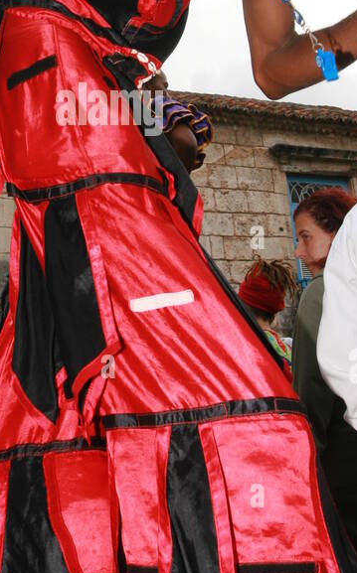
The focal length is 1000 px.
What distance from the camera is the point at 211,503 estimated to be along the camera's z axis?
1.83 m

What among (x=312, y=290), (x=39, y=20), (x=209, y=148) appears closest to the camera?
(x=39, y=20)

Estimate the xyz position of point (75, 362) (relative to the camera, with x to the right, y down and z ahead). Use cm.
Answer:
(-21, 15, 201)

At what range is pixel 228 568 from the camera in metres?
1.79

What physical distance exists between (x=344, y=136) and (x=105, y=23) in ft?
66.4

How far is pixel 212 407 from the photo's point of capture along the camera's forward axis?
1886mm

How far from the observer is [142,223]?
2.04 m

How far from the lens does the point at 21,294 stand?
2229mm

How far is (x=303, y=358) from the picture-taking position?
12.2 feet

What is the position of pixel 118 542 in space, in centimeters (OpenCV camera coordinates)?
(-11, 47, 194)

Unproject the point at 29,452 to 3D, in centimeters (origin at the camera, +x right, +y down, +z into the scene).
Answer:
(-31, 34, 210)

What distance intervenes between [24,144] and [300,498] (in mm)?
934

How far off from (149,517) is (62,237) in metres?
0.59

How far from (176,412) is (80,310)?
294mm

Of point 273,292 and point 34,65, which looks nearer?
point 34,65

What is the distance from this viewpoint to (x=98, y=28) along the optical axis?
2246mm

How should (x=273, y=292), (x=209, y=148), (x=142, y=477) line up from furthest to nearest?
(x=209, y=148) > (x=273, y=292) > (x=142, y=477)

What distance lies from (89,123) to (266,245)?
18204mm

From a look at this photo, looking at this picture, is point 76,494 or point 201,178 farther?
point 201,178

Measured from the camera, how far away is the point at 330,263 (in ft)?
10.2

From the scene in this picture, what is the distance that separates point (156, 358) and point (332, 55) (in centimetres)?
96

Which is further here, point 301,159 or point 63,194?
point 301,159

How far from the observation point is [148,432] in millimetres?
1895
